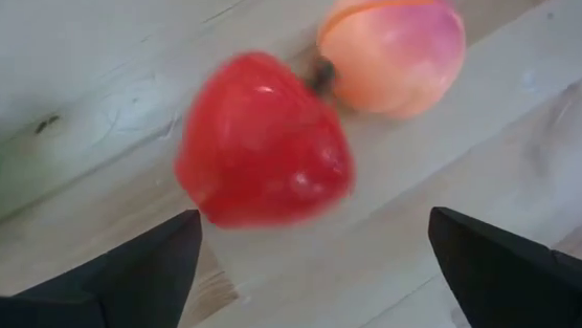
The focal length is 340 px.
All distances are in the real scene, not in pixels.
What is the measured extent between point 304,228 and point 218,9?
10.2 cm

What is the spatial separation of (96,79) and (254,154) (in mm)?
79

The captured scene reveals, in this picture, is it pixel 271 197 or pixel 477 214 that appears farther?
pixel 477 214

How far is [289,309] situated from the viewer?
0.154 m

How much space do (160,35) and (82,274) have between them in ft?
0.350

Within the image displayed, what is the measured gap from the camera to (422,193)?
0.539ft

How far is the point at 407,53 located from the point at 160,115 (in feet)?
0.323

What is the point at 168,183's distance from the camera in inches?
5.59

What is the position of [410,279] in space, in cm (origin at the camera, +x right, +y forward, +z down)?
(5.8, 16.5, 5.5)

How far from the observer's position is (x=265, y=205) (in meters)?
0.113

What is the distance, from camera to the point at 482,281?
83 mm

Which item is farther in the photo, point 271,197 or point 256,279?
point 256,279

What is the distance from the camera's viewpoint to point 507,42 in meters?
0.170

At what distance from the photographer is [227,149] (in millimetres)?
108

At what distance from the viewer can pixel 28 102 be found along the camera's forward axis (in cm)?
13.1

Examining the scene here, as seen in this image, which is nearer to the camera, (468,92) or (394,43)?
(394,43)

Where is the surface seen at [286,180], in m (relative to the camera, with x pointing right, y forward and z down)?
(-0.002, 0.108, 0.005)

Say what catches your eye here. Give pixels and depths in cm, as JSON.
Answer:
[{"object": "peach-coloured fruit", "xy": [397, 43], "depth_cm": 11.5}, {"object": "red fruit", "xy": [263, 145], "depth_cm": 10.7}]
